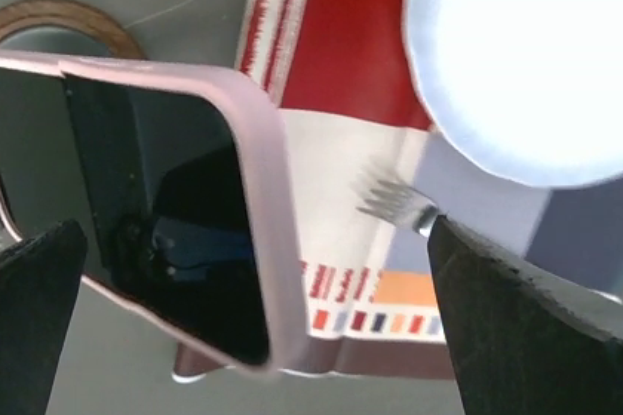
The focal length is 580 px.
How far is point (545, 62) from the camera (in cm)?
31.3
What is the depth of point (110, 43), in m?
0.277
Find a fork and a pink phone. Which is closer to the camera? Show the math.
Fork: at (392, 200), depth ≈ 34.4 cm
Pink phone: at (163, 156), depth ≈ 13.3 cm
Compare the depths: 13.3 < 34.4
Answer: pink phone
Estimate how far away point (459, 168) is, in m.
0.347
